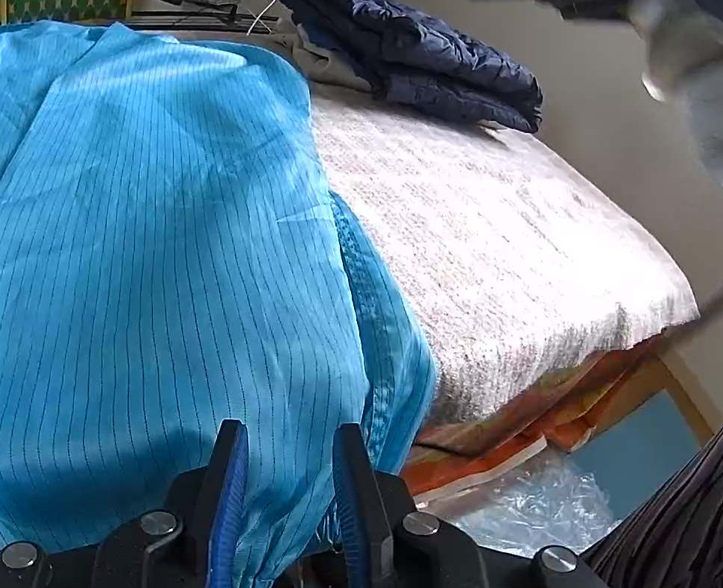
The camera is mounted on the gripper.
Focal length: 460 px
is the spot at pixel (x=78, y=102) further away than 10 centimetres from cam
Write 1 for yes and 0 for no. 1
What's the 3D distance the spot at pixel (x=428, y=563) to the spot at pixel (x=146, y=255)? ~18.1 centimetres.
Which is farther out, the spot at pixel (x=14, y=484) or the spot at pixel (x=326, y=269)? The spot at pixel (x=326, y=269).
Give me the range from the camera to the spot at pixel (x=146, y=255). ~19.5 centimetres.
